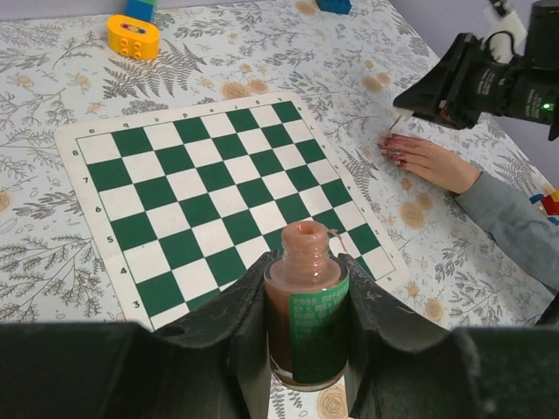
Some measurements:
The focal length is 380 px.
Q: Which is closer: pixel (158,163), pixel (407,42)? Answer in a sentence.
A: Comparing pixel (158,163) and pixel (407,42), the smaller distance from the camera belongs to pixel (158,163).
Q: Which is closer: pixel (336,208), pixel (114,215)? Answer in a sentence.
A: Comparing pixel (336,208) and pixel (114,215), the smaller distance from the camera belongs to pixel (114,215).
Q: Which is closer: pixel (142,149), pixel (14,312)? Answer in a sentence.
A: Comparing pixel (142,149) and pixel (14,312), the smaller distance from the camera belongs to pixel (14,312).
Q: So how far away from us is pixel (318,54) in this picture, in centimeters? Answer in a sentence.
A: From where the picture was taken, pixel (318,54) is about 66.3cm away.
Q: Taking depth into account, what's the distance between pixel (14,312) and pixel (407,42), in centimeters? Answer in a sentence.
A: The distance from pixel (14,312) to pixel (407,42) is 79.9cm.
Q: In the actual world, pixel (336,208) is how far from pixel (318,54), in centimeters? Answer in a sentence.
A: The real-world distance between pixel (336,208) and pixel (318,54) is approximately 31.2cm.
